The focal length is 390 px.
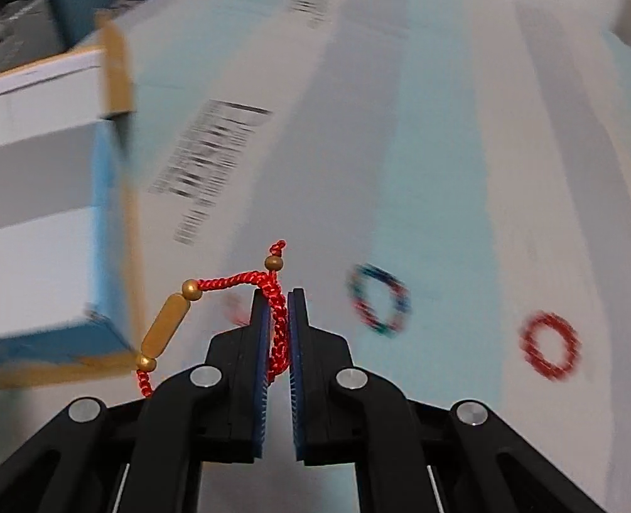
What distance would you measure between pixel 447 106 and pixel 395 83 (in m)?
0.10

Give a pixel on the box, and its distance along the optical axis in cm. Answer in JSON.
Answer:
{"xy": [109, 174], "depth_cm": 32.5}

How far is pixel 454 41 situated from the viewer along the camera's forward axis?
69.1 centimetres

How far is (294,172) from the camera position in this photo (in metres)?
0.47

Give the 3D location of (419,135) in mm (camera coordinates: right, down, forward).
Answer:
(153, -171, 527)

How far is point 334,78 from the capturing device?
0.60 metres

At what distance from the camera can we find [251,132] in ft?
1.69

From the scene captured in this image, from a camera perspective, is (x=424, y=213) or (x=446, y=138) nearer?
(x=424, y=213)

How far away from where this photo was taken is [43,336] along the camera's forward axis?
0.22 metres

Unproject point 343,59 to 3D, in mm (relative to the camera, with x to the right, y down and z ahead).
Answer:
(56, -354, 638)

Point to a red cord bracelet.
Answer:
(278, 313)

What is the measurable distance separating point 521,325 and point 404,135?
30.9 centimetres

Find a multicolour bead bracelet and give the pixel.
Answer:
(379, 307)

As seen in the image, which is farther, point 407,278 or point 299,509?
point 407,278

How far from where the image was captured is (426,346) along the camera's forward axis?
354 mm

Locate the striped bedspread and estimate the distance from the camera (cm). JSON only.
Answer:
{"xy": [461, 186], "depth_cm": 47.6}

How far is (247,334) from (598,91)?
92.8 cm

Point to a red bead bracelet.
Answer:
(549, 345)

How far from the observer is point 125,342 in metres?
0.27

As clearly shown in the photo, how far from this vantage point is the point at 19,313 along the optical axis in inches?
12.95

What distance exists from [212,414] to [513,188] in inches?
20.44

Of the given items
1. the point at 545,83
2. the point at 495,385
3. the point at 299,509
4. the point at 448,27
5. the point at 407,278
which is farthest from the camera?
the point at 448,27
